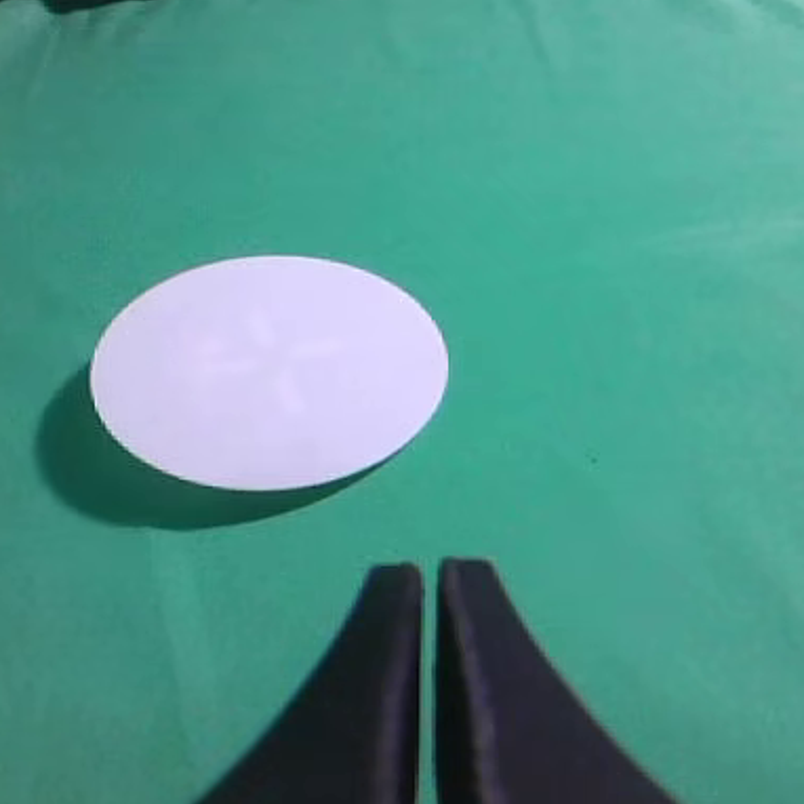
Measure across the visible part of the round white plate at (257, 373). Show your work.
True span ≈ 11.8 cm
Opposite edges: (91, 373), (447, 373)
Apparent span = 447 - 91 = 356 px
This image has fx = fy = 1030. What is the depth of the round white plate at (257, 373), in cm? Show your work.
Depth = focal length * true span / apparent span = 1030 * 11.8 / 356 = 34.1 cm
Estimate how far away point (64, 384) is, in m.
0.363
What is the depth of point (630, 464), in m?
0.310
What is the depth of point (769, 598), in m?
0.268
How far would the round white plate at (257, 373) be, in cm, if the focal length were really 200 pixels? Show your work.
Depth = focal length * true span / apparent span = 200 * 11.8 / 356 = 6.6 cm
